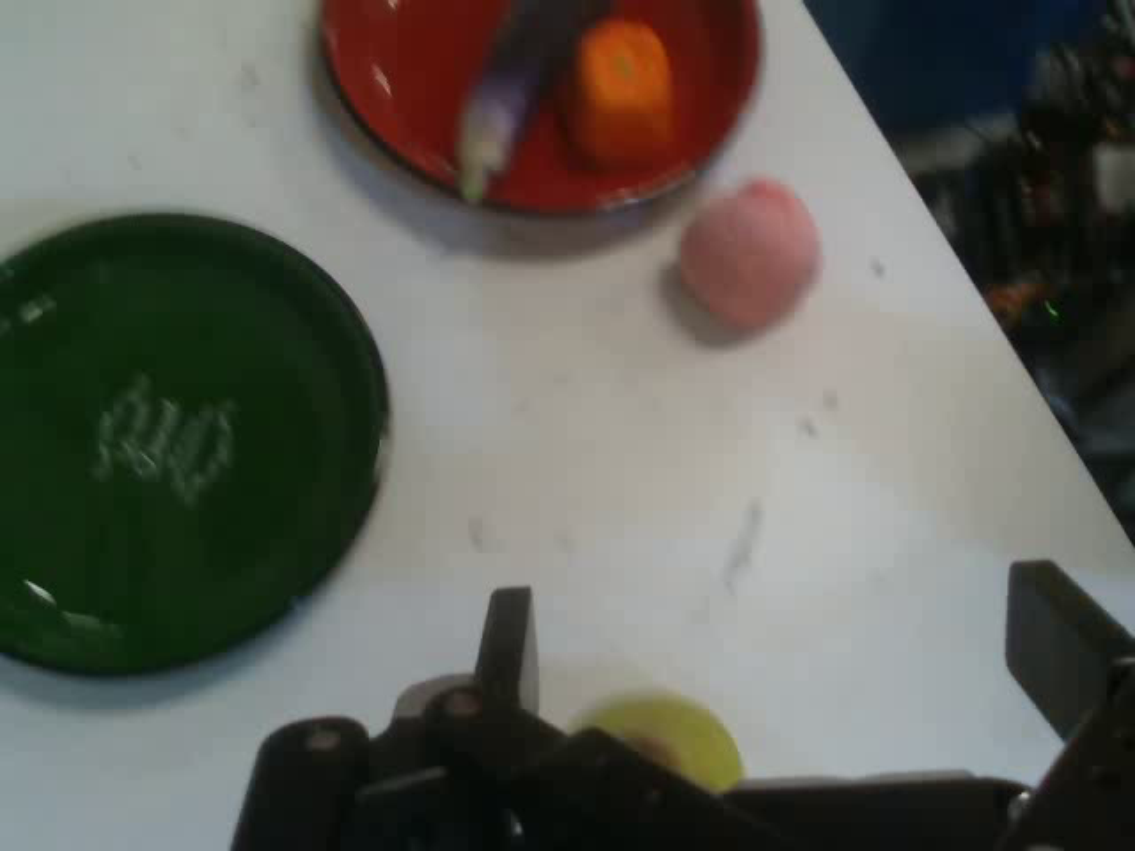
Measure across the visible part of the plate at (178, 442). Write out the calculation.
Actual span ≈ 21.7 cm
Opposite edges: (195, 217), (195, 662)
Span in pixels = 662 - 217 = 445 px
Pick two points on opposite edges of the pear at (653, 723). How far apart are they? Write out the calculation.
Actual span ≈ 6.8 cm
Opposite edges: (601, 700), (742, 764)
Span in pixels = sqrt((742 - 601)^2 + (764 - 700)^2) = 155 px
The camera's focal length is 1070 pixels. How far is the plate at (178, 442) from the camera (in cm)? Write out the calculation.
Distance = focal length * actual span / span in pixels = 1070 * 21.7 / 445 = 52.2 cm
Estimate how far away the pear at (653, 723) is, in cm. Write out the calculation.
Distance = focal length * actual span / span in pixels = 1070 * 6.8 / 155 = 46.9 cm
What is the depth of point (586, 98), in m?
0.566
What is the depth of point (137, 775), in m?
0.467
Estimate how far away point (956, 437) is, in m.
0.563
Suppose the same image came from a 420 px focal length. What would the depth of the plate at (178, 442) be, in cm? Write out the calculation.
Distance = focal length * actual span / span in pixels = 420 * 21.7 / 445 = 20.5 cm
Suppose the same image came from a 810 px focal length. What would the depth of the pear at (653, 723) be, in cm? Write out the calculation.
Distance = focal length * actual span / span in pixels = 810 * 6.8 / 155 = 35.5 cm
